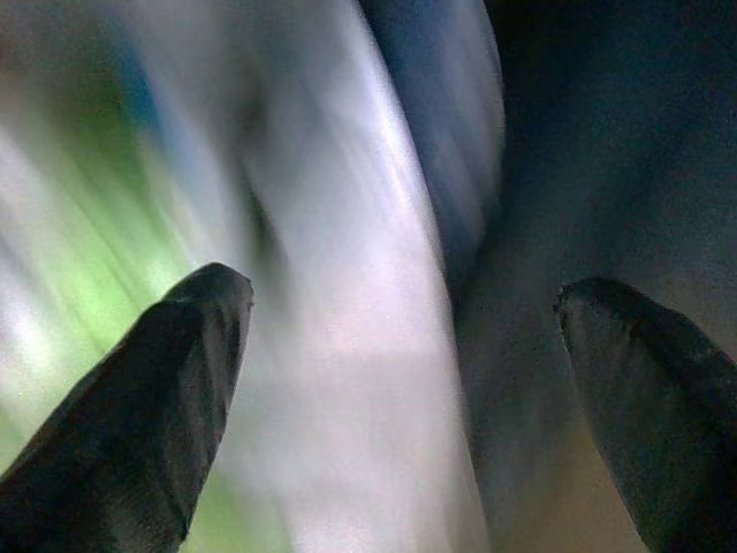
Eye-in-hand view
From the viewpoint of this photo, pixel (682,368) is 6.8 cm away.
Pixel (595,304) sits 8.7 cm from the camera.
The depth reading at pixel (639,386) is 7.3 cm.
